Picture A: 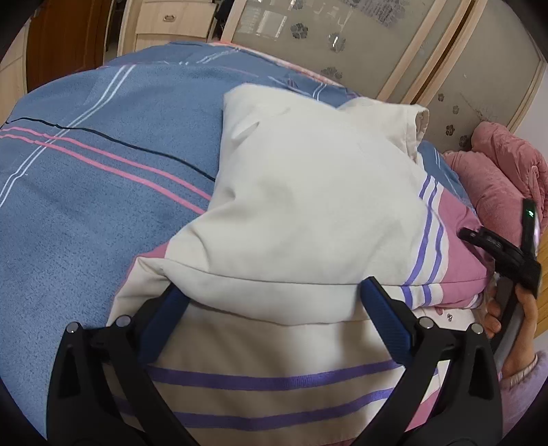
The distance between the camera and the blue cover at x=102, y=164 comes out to 11.2 cm.
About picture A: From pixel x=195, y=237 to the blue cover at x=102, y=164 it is 10.1 cm.
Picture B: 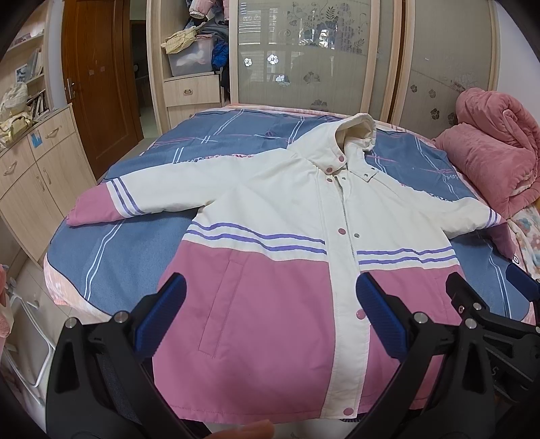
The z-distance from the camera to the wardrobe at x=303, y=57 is 88.3 cm.
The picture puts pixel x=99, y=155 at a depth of 137.7 cm.
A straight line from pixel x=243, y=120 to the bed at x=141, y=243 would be 68.2 cm long.
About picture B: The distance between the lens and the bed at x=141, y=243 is 32.2 cm.
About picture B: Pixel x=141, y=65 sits 274.4 cm from the camera.
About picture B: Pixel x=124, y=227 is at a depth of 34.2 cm.
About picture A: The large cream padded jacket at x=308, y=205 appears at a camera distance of 10.0 cm.
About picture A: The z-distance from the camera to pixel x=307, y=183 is 10.2 cm.
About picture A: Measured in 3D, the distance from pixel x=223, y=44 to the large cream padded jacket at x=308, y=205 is 83.7 cm.
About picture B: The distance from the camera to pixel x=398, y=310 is 7.0 cm.
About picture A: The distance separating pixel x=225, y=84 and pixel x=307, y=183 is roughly 21.5 cm.
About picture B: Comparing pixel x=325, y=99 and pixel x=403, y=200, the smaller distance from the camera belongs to pixel x=403, y=200.
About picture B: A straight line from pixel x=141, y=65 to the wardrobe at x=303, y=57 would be 397.2 cm long.
